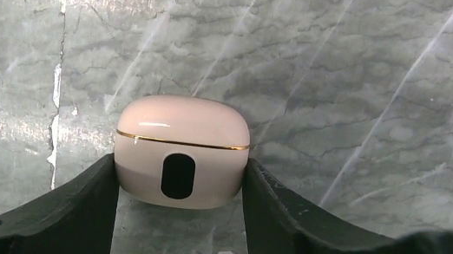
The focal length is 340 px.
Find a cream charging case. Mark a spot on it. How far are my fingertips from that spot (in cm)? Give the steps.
Where the fingertips would meet: at (183, 164), depth ~ 14.9 cm
Cream charging case: at (181, 146), depth ~ 12.7 cm
Forward = object depth - fingertip depth = 12.7 - 14.9 = -2.2 cm
Right of the fingertips ~ 0.0 cm
Down from the fingertips ~ -1.0 cm
Total distance = sqrt(forward**2 + right**2 + down**2) = sqrt((-2.2)**2 + 0.0**2 + (-1.0)**2) = 2.4 cm
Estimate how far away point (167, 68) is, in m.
0.144
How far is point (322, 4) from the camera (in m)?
0.139
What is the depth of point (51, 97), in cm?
14.7
